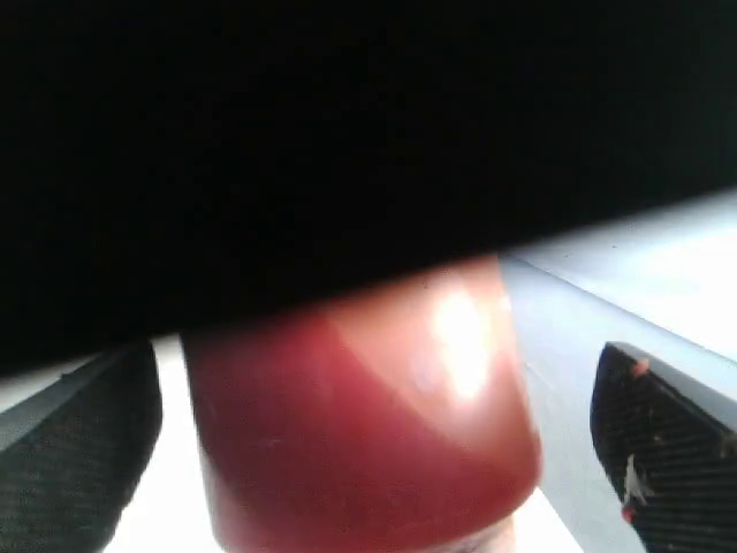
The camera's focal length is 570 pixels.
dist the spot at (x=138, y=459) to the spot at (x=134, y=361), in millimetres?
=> 20 mm
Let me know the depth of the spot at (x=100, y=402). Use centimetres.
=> 9.8 cm
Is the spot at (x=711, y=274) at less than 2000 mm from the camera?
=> yes
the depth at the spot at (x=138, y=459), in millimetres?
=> 112 mm
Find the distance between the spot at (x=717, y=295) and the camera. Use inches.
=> 33.5 in
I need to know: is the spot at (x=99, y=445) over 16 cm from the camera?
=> no
